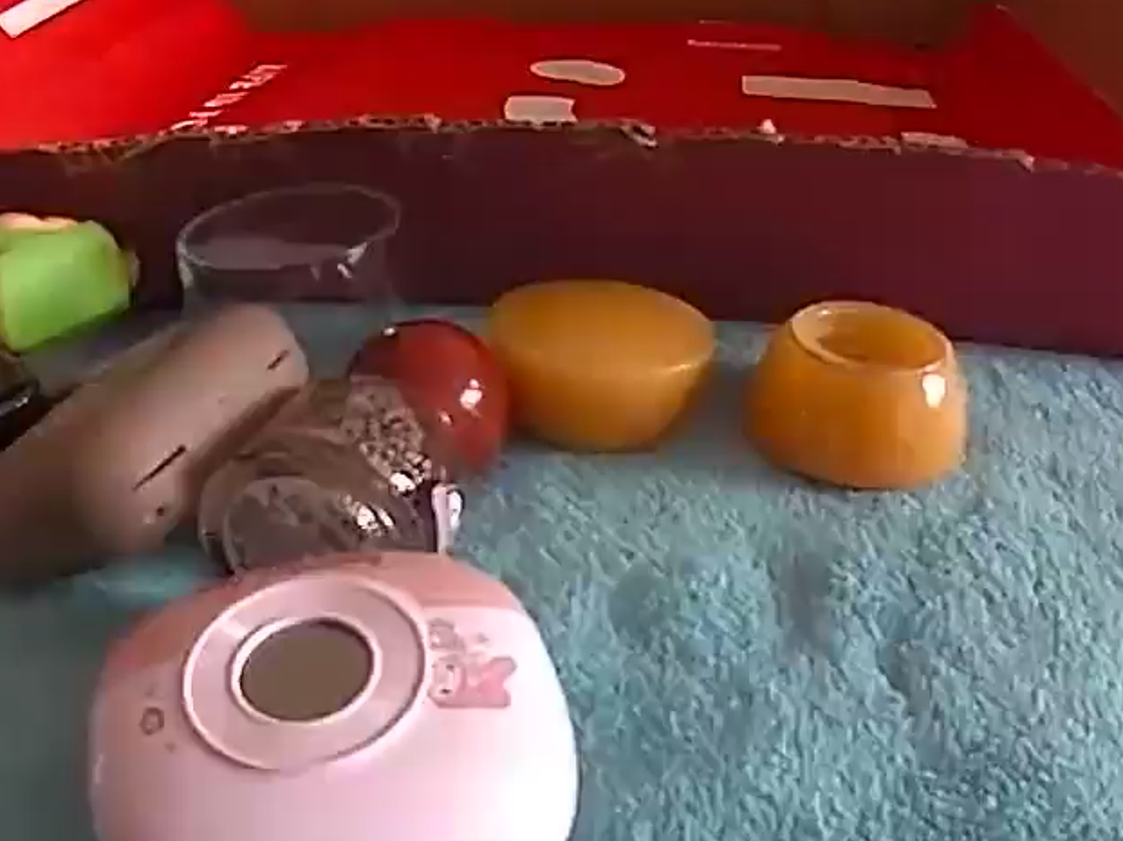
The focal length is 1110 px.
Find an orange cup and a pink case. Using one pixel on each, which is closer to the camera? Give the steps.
Orange cup: at (853, 397), depth ≈ 16.5 cm
Pink case: at (251, 829), depth ≈ 9.6 cm
Depths: 9.6 < 16.5
Closer to the camera: pink case
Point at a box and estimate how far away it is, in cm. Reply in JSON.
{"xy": [723, 6], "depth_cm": 39.8}
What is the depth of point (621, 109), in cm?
31.7
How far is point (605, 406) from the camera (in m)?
0.170
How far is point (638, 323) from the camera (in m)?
0.178
